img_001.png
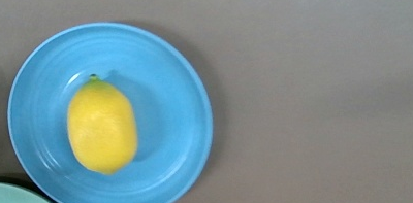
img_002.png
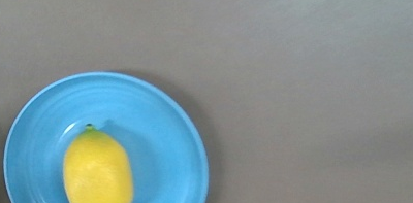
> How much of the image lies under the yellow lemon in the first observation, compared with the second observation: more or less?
more
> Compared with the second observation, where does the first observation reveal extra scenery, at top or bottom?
bottom
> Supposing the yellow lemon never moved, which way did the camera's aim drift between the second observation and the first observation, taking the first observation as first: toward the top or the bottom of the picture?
the top
